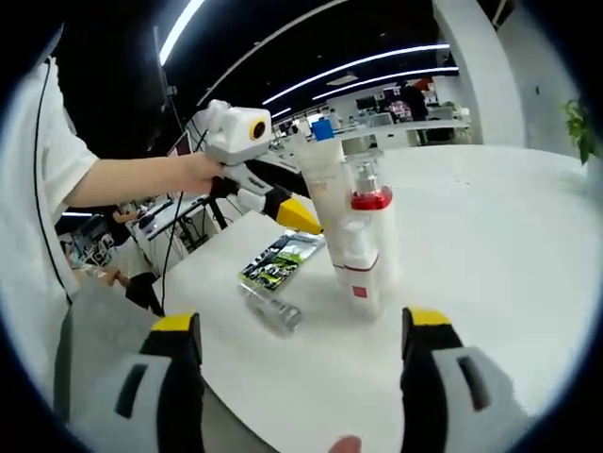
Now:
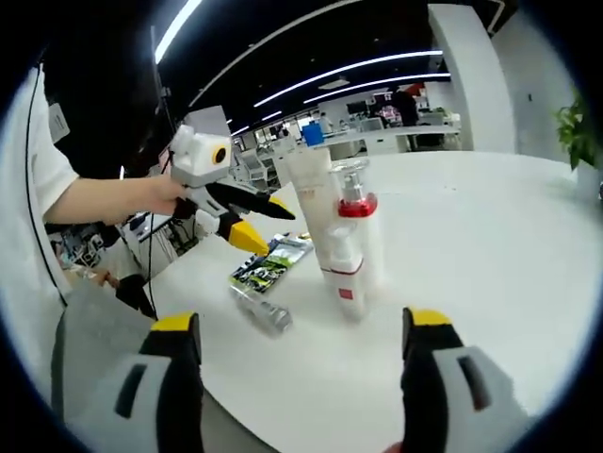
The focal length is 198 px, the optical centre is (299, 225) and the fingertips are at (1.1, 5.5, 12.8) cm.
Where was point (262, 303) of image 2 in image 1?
[272, 301]
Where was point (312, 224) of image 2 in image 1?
[324, 218]
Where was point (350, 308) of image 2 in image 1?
[365, 306]
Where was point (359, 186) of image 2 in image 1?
[373, 177]
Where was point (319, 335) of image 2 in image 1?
[331, 335]
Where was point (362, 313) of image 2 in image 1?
[376, 312]
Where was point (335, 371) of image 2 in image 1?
[347, 373]
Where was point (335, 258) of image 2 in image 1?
[349, 253]
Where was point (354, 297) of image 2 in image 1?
[369, 295]
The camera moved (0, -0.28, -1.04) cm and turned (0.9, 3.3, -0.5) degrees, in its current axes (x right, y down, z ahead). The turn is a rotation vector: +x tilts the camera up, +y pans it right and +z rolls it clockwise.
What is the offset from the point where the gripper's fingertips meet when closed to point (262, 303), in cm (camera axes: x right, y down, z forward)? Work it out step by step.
In image 1: (272, 301)
Lens distortion: small
Corrected for the turn = (272, 301) rotated by (-0.9, -3.3, 0.5) degrees = (259, 305)
Parallax in x = 259 - 262 = -3 px, too small to triangulate
Depth: about 24.2 cm
Right of the camera: about -4.9 cm
Down from the camera: about 10.3 cm
From the fingertips = (right, down, depth) - fingertips = (-4.9, 10.3, 24.2) - (1.1, 5.5, 12.8) = (-6.0, 4.8, 11.4) cm
Between the fingers? no
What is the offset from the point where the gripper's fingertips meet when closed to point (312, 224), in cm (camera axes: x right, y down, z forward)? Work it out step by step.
In image 1: (324, 218)
Lens distortion: small
Corrected for the turn = (324, 218) rotated by (-0.9, -3.3, 0.5) degrees = (313, 221)
Parallax in y = 221 - 224 = -3 px, too small to triangulate
Depth: about 23.6 cm
Right of the camera = (x - centre x) * depth / focal length = (312 - 299) * 23.6 / 198 = 1.5 cm
Down from the camera = (y - centre y) * depth / focal length = (224 - 225) * 23.6 / 198 = -0.1 cm
From the fingertips = (right, down, depth) - fingertips = (1.5, -0.1, 23.6) - (1.1, 5.5, 12.8) = (0.4, -5.6, 10.8) cm
Between the fingers? no
